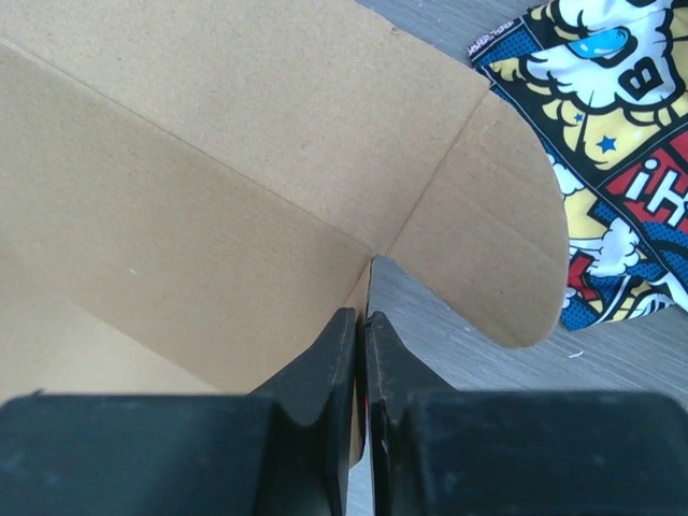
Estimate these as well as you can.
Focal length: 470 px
<question>From this vantage point, how far off is the spot at (135, 209)?
Options: 40 cm | 27 cm | 18 cm</question>
<answer>18 cm</answer>
<question>From this vantage point, how far off is the spot at (13, 359)?
Options: 35 cm | 60 cm</question>
<answer>35 cm</answer>
<question>From this vantage point, how far off is the spot at (317, 87)?
Options: 6 cm | 14 cm</question>
<answer>14 cm</answer>
<question>From this vantage point, how far off is the spot at (624, 186)?
Options: 34 cm | 75 cm | 51 cm</question>
<answer>34 cm</answer>
<question>From this vantage point, how far off is the spot at (372, 69)?
Options: 9 cm | 13 cm</question>
<answer>13 cm</answer>
<question>From this vantage point, how far off is the spot at (89, 349)?
Options: 224 cm | 34 cm | 64 cm | 120 cm</question>
<answer>34 cm</answer>
<question>Say the depth of the spot at (194, 36).
Options: 32 cm | 15 cm</question>
<answer>15 cm</answer>
<question>The spot at (624, 186) and the spot at (89, 349): distance?
Options: 42 cm | 83 cm</question>
<answer>42 cm</answer>
